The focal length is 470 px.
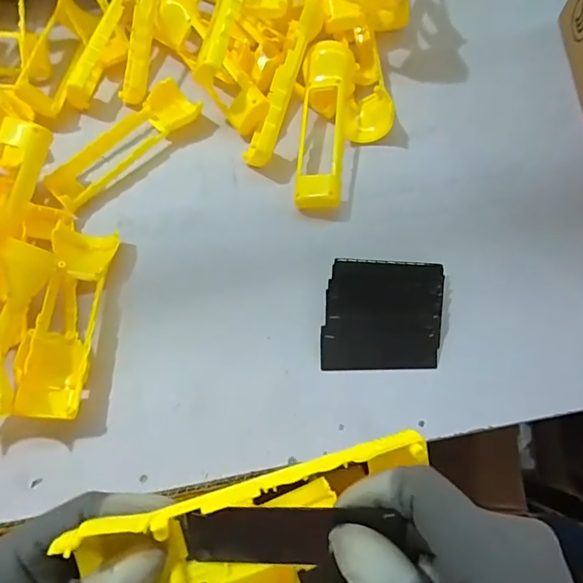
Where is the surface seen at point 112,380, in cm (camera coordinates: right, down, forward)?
(-14.5, 7.2, 38.3)

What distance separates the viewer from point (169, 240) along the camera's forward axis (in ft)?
1.41

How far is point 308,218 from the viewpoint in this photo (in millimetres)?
435

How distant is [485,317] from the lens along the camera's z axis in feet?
1.31

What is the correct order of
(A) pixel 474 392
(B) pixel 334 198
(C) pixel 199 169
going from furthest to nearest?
(C) pixel 199 169 > (B) pixel 334 198 > (A) pixel 474 392

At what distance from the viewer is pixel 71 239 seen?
0.41m

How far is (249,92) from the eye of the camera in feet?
1.48

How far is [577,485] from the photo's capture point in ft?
1.74

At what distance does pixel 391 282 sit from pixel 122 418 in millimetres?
239

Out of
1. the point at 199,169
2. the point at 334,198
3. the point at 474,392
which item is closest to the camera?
the point at 474,392

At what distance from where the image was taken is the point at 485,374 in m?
0.38

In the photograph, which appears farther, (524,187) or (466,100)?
(466,100)

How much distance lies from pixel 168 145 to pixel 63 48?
7.49 inches

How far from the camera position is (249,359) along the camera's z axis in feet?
1.27

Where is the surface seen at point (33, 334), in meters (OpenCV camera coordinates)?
(-0.198, 0.033, 0.364)

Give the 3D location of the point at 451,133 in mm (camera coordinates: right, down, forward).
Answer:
(163, -161, 482)

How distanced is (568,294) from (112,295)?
0.39 m

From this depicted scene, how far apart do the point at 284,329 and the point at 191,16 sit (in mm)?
329

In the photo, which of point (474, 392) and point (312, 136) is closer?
point (474, 392)

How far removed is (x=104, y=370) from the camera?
38.6cm

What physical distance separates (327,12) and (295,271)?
0.26 meters

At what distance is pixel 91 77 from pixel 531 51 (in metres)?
0.47

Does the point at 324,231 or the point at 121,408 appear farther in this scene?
the point at 324,231
